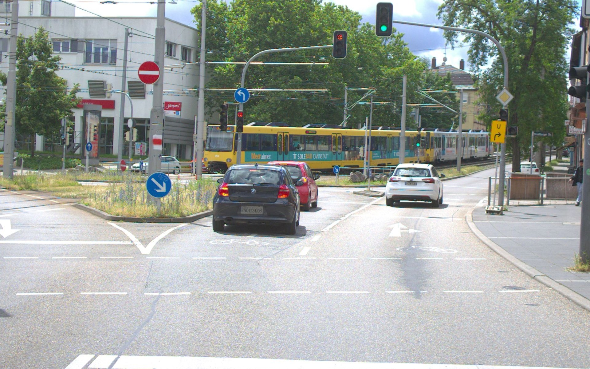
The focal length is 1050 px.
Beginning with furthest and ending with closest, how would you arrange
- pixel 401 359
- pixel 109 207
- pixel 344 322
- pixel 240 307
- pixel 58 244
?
pixel 109 207, pixel 58 244, pixel 240 307, pixel 344 322, pixel 401 359

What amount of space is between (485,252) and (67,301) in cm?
925

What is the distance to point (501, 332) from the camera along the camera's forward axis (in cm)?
972

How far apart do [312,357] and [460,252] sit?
10.5m

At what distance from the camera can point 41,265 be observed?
1468 cm

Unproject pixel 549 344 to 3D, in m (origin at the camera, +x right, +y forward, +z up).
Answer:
(2.24, 9.19, -1.42)

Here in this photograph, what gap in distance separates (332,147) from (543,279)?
215 ft

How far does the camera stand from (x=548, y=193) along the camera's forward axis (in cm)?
3733

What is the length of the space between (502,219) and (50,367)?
2142cm

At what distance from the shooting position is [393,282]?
13461mm

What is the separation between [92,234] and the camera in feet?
64.6

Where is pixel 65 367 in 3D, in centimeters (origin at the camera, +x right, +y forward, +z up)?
(-165, 763, -134)

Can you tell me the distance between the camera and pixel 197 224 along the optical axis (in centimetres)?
2323

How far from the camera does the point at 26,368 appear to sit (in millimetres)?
7618

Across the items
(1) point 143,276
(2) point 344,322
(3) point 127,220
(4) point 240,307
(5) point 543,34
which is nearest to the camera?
(2) point 344,322

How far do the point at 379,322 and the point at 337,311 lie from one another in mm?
745

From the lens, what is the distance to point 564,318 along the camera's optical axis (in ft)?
35.0

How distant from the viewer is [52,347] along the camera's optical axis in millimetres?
8536

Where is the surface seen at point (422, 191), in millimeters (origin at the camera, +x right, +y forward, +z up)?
(4327, 35234, -362)

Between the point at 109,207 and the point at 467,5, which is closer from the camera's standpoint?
the point at 109,207

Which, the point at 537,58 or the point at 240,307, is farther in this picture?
the point at 537,58

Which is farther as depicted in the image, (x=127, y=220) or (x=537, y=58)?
(x=537, y=58)

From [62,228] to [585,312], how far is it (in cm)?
1266
